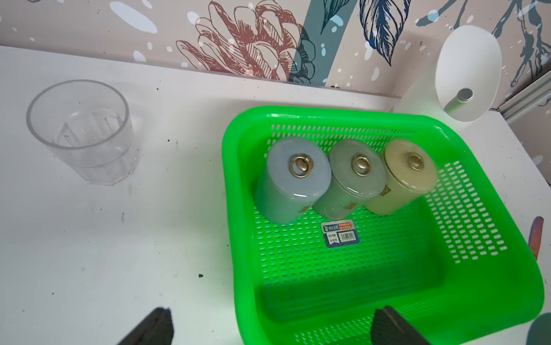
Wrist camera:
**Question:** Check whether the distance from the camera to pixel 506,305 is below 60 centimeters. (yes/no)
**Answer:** yes

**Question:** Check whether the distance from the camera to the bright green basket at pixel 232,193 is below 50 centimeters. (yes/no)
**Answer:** yes

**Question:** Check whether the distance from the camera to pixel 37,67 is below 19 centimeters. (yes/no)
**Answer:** no

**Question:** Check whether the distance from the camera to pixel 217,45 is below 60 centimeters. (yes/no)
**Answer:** yes

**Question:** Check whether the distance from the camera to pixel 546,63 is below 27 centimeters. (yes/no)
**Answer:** no

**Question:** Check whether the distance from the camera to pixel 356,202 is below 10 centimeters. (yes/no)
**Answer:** no

